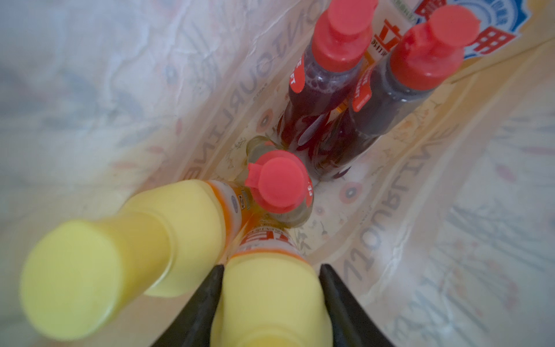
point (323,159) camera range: 21.5 cm.
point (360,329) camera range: 5.9 cm.
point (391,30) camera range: 14.9 cm.
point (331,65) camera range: 11.2 cm.
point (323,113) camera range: 15.5 cm.
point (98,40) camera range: 6.5 cm.
